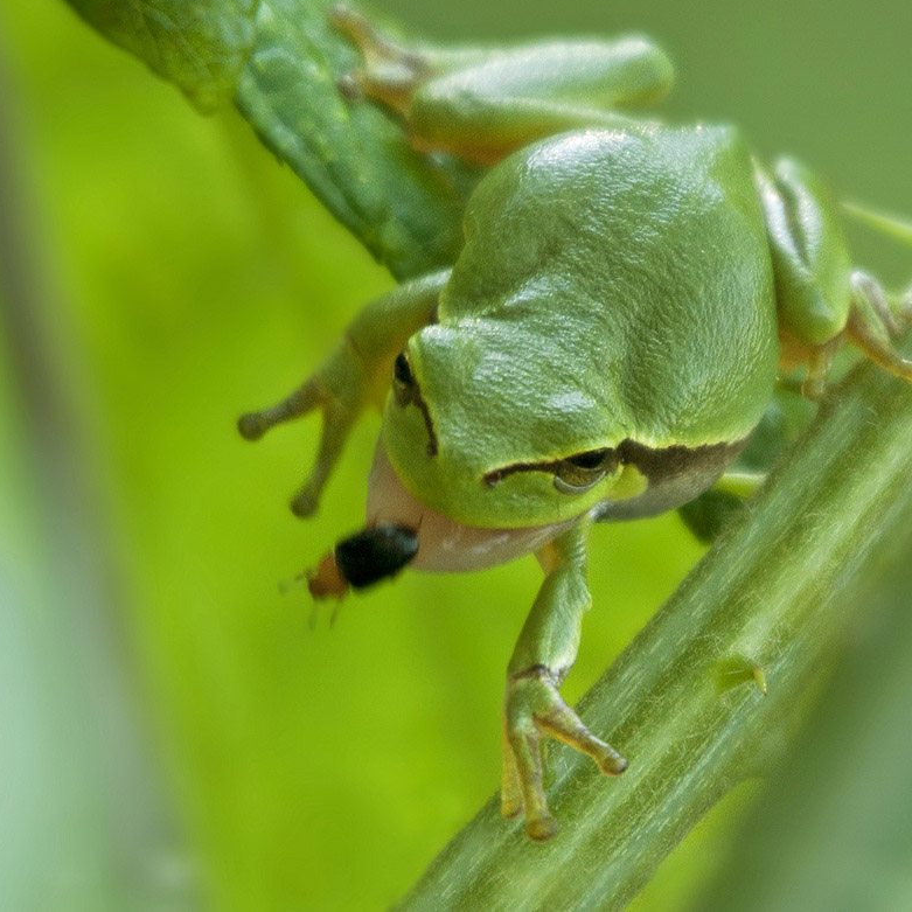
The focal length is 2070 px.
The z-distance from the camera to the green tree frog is 12.1 centimetres.
